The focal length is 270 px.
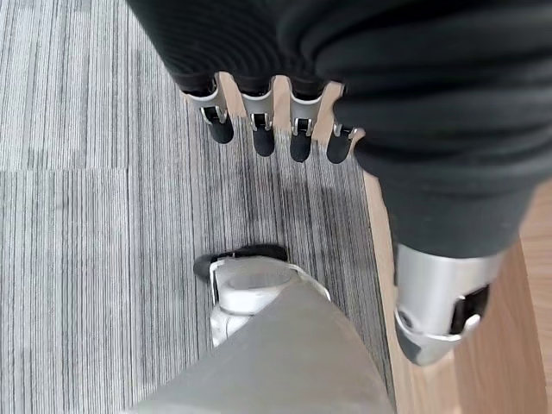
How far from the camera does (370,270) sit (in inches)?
24.20

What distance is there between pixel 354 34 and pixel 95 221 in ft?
1.918

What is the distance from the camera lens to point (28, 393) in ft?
1.455

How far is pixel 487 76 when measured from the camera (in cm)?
4.4

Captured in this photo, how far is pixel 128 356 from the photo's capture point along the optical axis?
1.594 ft

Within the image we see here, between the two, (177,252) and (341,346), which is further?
(177,252)

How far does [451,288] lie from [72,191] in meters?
0.623

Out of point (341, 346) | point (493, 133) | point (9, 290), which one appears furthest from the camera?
point (9, 290)

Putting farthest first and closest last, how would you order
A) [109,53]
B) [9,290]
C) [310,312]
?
[109,53]
[9,290]
[310,312]

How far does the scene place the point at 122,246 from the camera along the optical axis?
512mm

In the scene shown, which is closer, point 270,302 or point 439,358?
point 439,358

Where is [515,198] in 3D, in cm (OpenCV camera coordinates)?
(4.6, -0.5, 5.4)

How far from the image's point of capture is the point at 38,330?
1.519 feet

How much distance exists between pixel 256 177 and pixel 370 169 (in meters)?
0.532

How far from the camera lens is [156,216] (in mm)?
532

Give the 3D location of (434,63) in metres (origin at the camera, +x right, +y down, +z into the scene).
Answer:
(0.026, -0.027, 0.046)

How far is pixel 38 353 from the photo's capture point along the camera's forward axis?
0.457m

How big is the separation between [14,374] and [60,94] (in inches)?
20.20

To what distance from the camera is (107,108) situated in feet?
1.786

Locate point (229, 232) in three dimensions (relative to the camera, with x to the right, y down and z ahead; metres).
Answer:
(-0.108, 0.022, 0.557)

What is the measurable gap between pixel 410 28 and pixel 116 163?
602 millimetres

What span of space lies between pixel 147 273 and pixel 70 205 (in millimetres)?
188

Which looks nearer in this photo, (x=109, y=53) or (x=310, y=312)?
(x=310, y=312)
